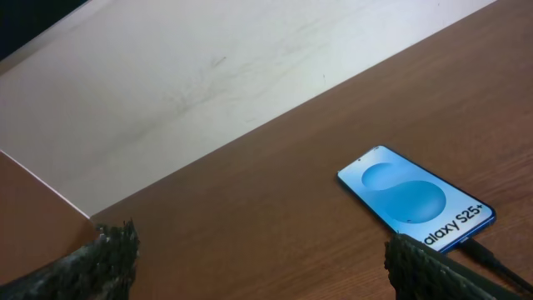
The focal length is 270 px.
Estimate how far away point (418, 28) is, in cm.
55.4
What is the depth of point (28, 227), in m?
0.59
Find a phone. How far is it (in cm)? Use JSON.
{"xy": [425, 208], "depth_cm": 25.7}
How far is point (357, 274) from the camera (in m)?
0.25
